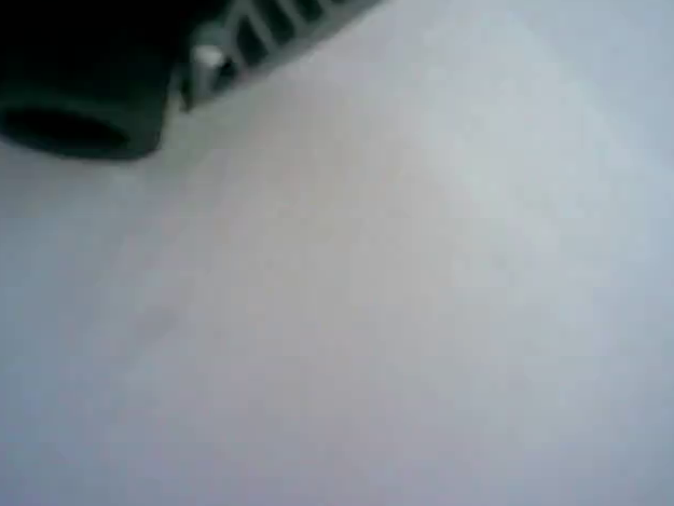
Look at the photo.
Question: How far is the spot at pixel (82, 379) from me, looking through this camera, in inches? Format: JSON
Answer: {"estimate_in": 6.2}

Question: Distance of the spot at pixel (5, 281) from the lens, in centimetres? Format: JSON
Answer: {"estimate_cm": 15.2}

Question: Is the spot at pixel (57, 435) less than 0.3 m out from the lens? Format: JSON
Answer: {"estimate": true}

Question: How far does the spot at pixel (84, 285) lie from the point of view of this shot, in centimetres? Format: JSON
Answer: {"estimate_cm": 15.1}

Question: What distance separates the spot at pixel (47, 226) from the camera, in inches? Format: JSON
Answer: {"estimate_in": 5.8}

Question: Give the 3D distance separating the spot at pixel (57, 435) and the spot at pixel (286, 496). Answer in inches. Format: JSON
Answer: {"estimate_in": 3.0}

